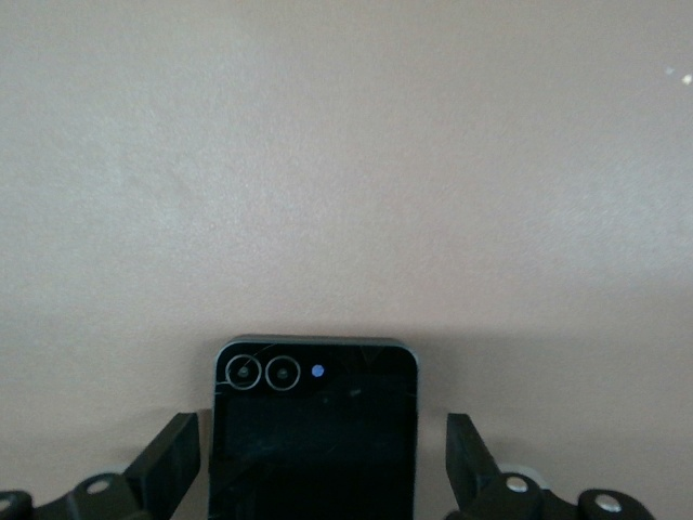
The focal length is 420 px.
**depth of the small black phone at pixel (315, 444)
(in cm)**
14.2 centimeters

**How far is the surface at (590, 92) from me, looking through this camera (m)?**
0.173 meters

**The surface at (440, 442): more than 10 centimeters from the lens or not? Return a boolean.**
true

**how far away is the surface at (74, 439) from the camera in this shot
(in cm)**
15.2 centimeters

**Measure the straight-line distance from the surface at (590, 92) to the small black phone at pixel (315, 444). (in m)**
0.176 meters

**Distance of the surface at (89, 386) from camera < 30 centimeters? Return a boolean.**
true

